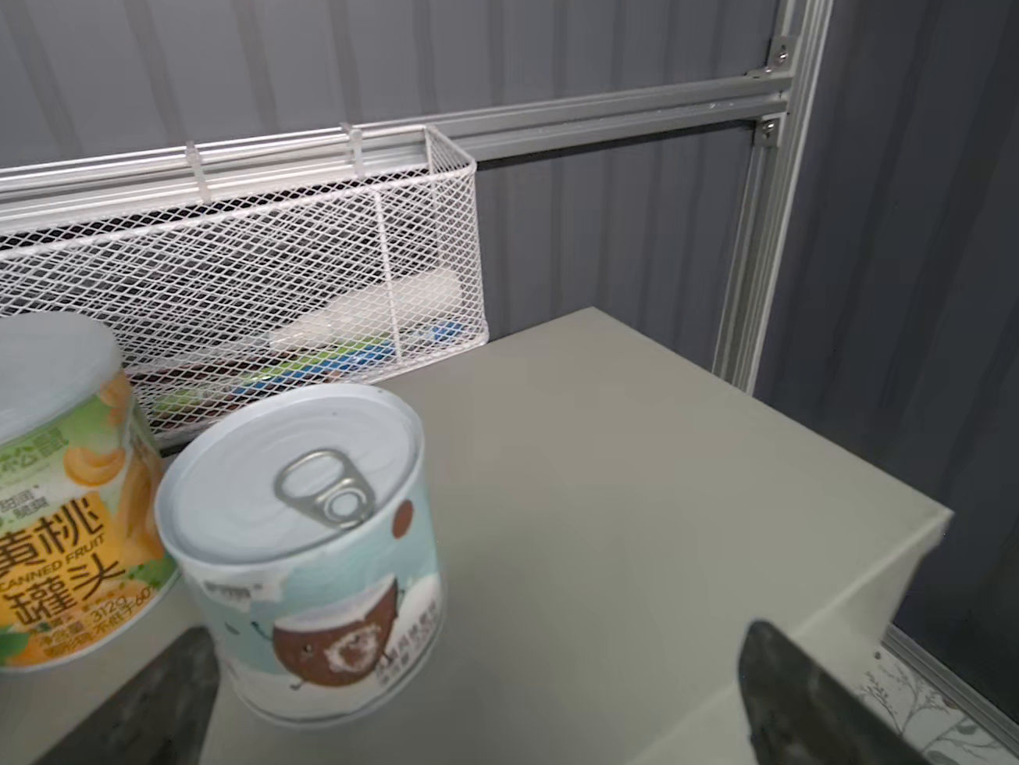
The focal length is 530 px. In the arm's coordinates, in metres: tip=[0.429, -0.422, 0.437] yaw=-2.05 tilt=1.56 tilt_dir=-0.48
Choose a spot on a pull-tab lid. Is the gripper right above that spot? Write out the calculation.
Pull-tab lid: pixel (326, 441)
Going straight down, the gripper lands: below the image
Offset right in the image ≈ -0.044 m
Offset up in the image ≈ 0.072 m
Image right, in the arm's axes = (cos(yaw), sin(yaw)) = (cos(-2.05), sin(-2.05)) = (-0.461, -0.887)
Image up, in the arm's axes = (-sin(yaw), cos(yaw)) = (0.887, -0.461)
Move = offset right × image right + offset up × image up = -0.044 × (-0.461, -0.887) + 0.072 × (0.887, -0.461) = (0.084, 0.006) m
Target = tip + move = (0.429, -0.422) + (0.084, 0.006) = (0.513, -0.416) m
Distance to move = √(0.084² + 0.006²) = 0.084 m
Lined up (within 0.02 m)? 0.084 ≥ 0.02, so no
